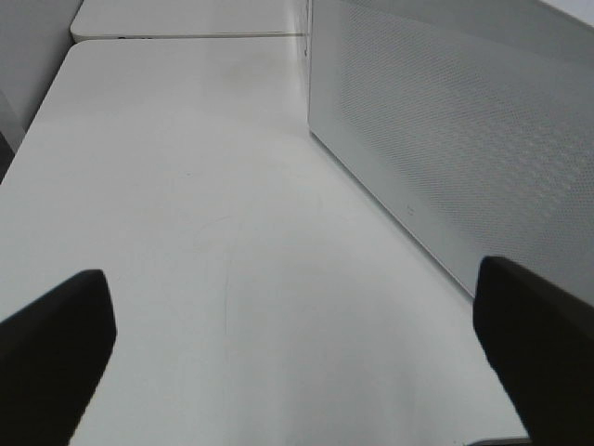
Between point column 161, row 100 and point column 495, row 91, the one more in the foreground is point column 495, row 91.
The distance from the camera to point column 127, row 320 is 388 mm.
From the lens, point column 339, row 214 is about 468 mm away.
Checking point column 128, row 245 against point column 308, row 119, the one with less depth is point column 128, row 245.
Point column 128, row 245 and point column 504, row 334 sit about 391 mm from each other.
